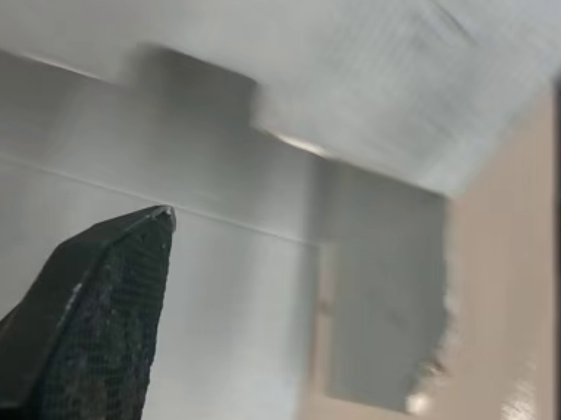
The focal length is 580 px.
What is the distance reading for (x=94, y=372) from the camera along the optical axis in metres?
0.072

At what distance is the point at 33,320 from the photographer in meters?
0.066

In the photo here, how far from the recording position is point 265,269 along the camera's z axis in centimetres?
20.6

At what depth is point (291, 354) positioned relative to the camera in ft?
0.664

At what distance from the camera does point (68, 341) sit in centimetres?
6.6

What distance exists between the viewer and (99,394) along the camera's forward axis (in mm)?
73

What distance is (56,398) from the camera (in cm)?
6.4

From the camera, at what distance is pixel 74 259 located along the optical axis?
0.242ft

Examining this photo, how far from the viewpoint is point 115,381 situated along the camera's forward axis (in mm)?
78
